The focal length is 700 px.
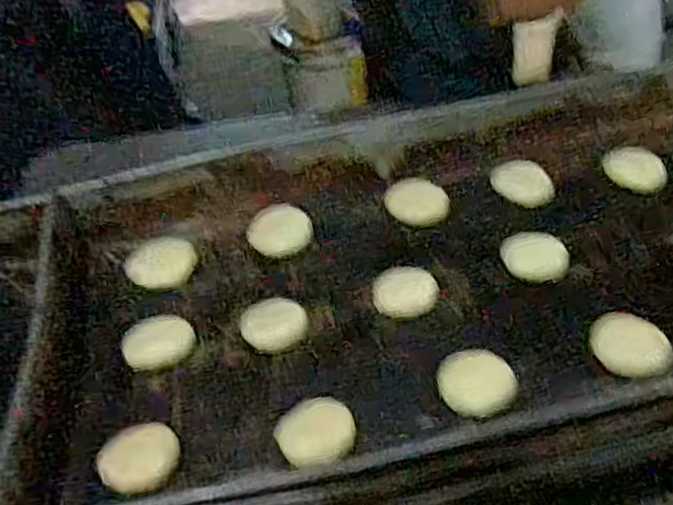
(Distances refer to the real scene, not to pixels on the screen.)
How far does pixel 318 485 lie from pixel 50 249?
317 mm

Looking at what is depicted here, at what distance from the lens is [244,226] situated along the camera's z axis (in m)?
0.72

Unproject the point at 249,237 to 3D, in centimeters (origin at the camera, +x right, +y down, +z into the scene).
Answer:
(-8.6, -1.5, 71.5)

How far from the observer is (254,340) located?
2.030ft

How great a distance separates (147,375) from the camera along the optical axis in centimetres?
60.5

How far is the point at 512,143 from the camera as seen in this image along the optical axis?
74.2cm

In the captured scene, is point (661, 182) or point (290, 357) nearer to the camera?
point (290, 357)

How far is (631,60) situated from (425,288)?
6.260ft

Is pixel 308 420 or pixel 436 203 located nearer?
pixel 308 420

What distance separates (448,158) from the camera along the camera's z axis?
2.450 ft

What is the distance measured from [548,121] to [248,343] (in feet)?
1.27

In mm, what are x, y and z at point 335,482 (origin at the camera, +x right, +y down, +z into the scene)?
(-1, 196, 600)

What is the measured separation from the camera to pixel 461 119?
75.9 centimetres

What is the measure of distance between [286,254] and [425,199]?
0.15 meters

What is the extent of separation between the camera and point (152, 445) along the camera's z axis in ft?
1.79

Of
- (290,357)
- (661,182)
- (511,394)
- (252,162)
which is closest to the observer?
(511,394)

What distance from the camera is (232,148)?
77.9 cm

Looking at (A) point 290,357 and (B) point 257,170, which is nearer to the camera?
(A) point 290,357

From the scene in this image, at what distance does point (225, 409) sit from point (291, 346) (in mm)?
75

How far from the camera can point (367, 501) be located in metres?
0.60

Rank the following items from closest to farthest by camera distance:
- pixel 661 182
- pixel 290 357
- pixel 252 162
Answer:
pixel 290 357
pixel 661 182
pixel 252 162

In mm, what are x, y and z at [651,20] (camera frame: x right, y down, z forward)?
(1019, -754, 2193)

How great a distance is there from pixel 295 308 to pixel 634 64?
76.99 inches
